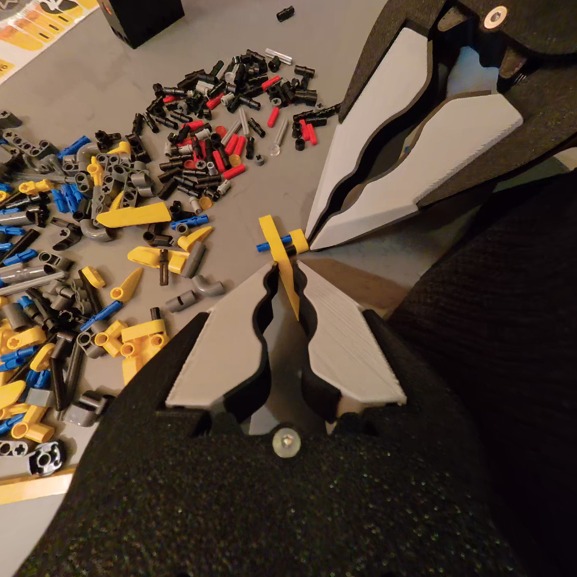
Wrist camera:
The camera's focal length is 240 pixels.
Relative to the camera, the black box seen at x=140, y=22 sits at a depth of 18.9 cm.
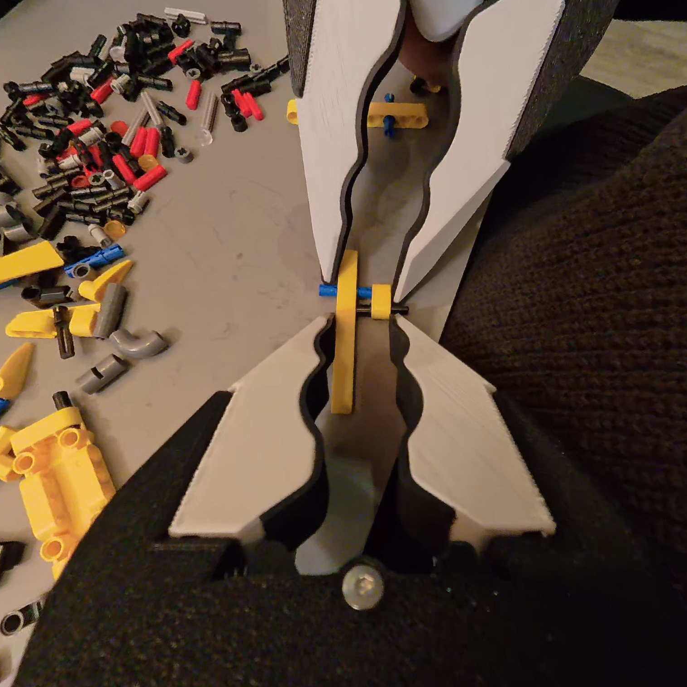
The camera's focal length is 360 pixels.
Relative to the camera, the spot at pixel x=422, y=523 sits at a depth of 7.1 cm.
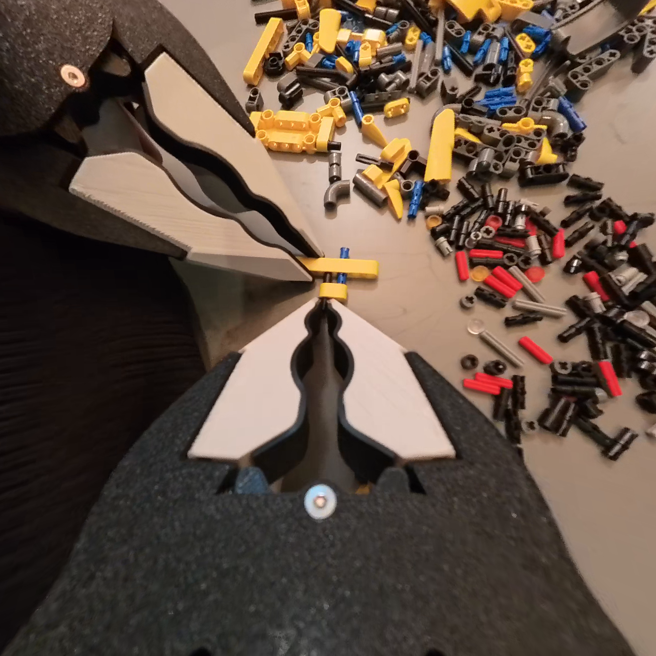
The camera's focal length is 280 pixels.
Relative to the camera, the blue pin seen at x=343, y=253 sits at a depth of 15.6 cm.
